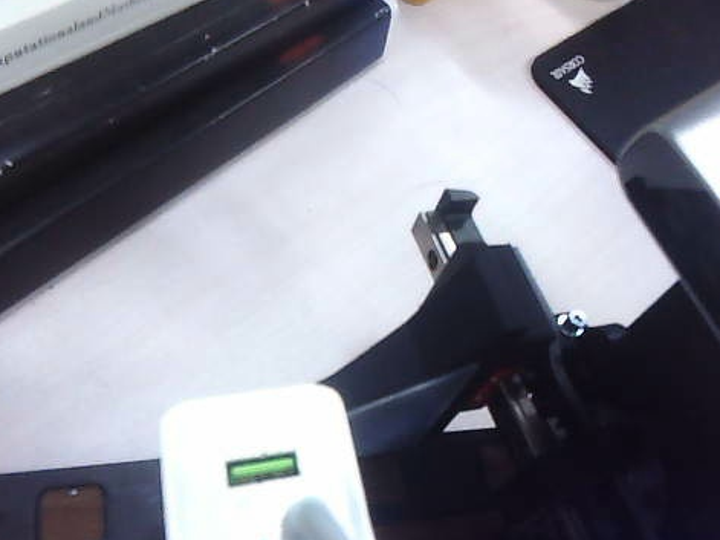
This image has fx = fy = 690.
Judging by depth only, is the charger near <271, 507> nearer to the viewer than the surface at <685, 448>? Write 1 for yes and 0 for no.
1
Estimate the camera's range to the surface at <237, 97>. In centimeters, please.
25.5cm
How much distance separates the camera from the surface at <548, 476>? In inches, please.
6.4in
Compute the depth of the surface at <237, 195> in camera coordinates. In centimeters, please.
27.1cm
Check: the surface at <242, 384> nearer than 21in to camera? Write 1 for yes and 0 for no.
1
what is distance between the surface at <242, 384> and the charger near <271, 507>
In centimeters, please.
12.5cm
